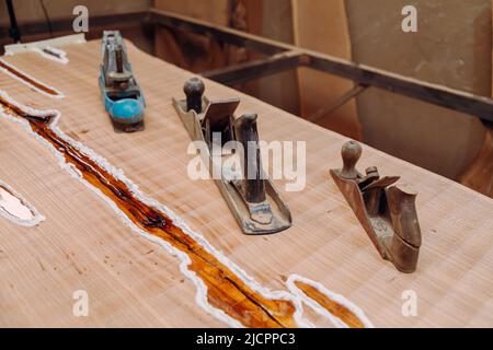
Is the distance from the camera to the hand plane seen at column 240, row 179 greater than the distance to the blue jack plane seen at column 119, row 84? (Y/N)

N.

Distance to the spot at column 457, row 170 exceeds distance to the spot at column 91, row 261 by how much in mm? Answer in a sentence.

In this image, the spot at column 457, row 170 is behind the spot at column 91, row 261 by roughly 711 millimeters.

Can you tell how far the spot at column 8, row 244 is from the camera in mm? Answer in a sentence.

From the lens, the spot at column 8, row 244 is about 998 millimeters away.

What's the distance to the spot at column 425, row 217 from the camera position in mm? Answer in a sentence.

Seen from the camera, the spot at column 425, row 217 lies at a depth of 1071 millimeters.

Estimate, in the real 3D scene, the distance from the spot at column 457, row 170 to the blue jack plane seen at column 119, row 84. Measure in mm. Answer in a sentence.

The estimated distance from the blue jack plane seen at column 119, row 84 to the spot at column 457, row 170 is 841 millimeters.

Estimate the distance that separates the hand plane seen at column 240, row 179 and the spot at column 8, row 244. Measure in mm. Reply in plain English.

Straight-line distance, the hand plane seen at column 240, row 179 to the spot at column 8, row 244: 351 millimeters.

